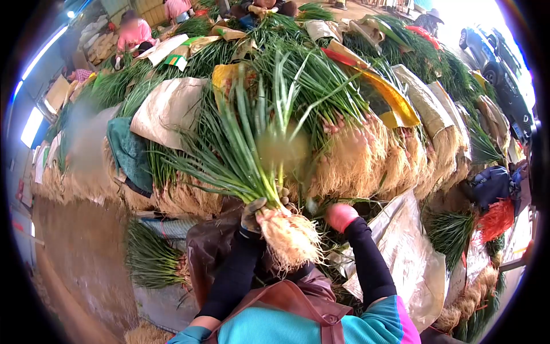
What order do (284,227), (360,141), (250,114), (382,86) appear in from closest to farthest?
(284,227) → (360,141) → (250,114) → (382,86)

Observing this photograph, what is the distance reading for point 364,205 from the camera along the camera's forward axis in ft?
2.432

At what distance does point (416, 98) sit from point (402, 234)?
2.219 ft

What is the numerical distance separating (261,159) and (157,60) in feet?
3.941

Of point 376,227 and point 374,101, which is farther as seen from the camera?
point 376,227

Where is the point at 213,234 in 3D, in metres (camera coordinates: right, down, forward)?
(-0.156, 0.172, 0.408)

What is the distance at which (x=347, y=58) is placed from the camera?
1.885 feet

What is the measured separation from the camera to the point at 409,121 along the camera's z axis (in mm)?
488

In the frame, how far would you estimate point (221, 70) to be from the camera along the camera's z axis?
0.629 metres

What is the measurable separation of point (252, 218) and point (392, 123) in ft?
1.700

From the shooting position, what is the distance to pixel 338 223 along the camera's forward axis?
16.31 inches

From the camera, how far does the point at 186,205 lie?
0.579 meters

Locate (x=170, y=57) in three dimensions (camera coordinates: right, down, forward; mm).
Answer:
(-712, -744, 871)

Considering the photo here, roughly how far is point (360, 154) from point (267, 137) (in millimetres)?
262

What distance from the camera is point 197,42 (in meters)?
0.939

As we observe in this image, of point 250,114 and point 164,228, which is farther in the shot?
point 164,228

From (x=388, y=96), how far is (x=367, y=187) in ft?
1.155

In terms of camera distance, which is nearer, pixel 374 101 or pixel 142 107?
pixel 374 101

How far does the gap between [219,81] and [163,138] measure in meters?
0.302

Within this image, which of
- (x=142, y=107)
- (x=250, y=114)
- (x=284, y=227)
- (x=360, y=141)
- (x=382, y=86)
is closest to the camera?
(x=284, y=227)

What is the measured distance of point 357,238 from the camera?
35.0 cm

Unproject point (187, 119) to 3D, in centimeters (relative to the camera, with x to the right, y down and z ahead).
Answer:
(-33.9, -18.3, 60.7)

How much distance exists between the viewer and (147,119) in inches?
22.90
